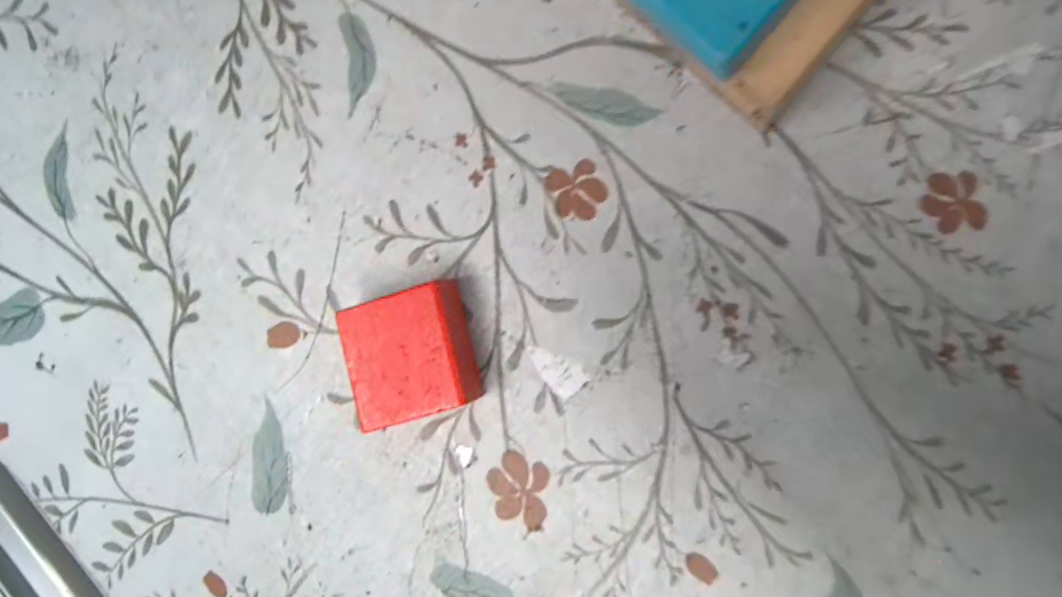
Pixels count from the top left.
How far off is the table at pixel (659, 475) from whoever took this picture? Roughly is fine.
0.19 m.
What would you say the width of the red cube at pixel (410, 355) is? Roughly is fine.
0.03 m.
